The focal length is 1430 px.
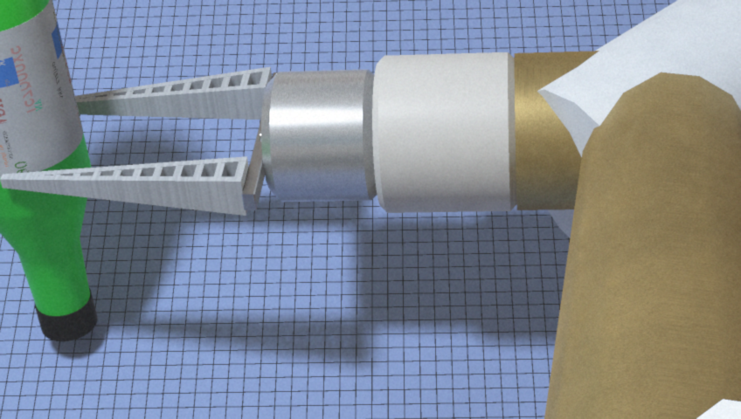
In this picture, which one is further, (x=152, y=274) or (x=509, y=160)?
(x=152, y=274)

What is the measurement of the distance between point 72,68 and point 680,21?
1.331ft

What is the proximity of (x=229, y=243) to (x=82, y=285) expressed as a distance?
97 millimetres

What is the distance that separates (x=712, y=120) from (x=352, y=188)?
0.562 ft

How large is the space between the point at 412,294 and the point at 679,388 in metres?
0.41

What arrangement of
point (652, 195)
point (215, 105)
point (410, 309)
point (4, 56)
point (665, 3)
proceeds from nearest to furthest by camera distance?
point (652, 195) → point (4, 56) → point (215, 105) → point (410, 309) → point (665, 3)

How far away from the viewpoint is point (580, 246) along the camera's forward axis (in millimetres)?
496

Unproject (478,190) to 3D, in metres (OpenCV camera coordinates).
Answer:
(0.049, -0.008, 0.645)

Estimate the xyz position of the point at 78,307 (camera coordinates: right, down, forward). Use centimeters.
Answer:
(-15.2, 5.1, 74.2)

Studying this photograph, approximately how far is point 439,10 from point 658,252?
475mm

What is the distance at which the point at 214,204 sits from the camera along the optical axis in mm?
647

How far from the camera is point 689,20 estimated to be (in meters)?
0.64

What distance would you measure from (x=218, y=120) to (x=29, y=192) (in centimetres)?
19.9

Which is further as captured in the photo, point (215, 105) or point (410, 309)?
point (410, 309)

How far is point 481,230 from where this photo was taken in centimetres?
80.2

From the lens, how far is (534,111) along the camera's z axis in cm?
63.1

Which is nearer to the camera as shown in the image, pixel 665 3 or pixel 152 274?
pixel 152 274

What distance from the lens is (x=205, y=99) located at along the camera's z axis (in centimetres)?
70.6

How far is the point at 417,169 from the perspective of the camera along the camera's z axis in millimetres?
640

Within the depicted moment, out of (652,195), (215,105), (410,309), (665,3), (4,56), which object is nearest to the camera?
(652,195)

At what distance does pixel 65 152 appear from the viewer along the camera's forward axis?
0.68m

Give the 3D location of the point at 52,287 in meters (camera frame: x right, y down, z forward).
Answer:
(-0.162, 0.040, 0.728)

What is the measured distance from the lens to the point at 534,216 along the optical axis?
0.81m
